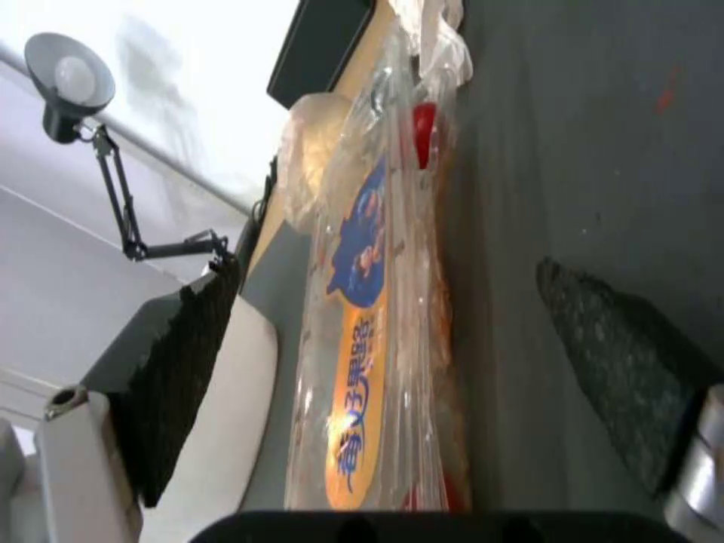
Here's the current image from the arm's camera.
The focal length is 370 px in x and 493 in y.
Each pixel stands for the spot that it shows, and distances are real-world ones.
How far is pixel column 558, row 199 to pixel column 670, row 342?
About 7.3 centimeters apart.
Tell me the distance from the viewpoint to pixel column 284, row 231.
Looks like 56.6 centimeters.
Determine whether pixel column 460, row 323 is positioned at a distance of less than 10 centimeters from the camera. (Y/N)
N
